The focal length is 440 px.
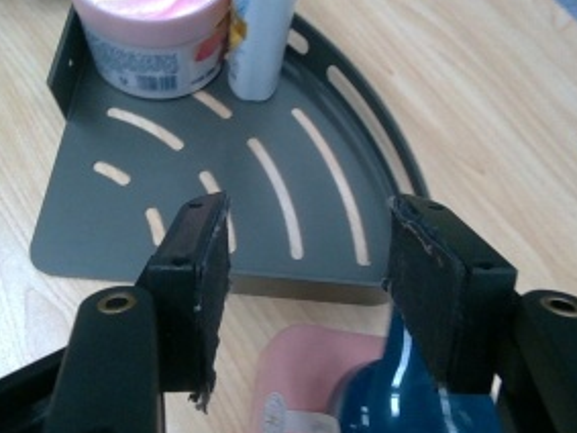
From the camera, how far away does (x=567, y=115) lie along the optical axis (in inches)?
13.76

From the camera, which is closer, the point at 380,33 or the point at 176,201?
the point at 176,201

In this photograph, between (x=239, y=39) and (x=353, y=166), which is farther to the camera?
(x=353, y=166)

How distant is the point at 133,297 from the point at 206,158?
0.22 metres

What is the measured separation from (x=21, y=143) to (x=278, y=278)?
18.1 centimetres

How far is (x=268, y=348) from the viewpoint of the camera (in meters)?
0.24

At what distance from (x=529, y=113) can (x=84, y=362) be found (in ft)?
1.21

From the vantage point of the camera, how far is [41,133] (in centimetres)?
27.0

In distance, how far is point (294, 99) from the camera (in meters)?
0.31

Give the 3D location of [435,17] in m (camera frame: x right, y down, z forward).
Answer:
(0.121, -0.164, 0.368)

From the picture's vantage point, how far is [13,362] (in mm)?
219

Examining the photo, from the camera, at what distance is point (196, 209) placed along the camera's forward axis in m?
0.10

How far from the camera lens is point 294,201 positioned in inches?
11.08

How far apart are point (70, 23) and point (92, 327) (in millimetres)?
257

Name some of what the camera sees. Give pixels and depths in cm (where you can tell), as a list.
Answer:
- low raised wall (60, 62): 25.0 cm
- shelf (294, 201): 28.1 cm
- blue cap (412, 405)

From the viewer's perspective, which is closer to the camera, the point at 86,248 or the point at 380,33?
the point at 86,248

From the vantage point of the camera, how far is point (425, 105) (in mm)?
330

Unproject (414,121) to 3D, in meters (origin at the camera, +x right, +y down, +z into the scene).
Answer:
(0.090, -0.068, 0.322)
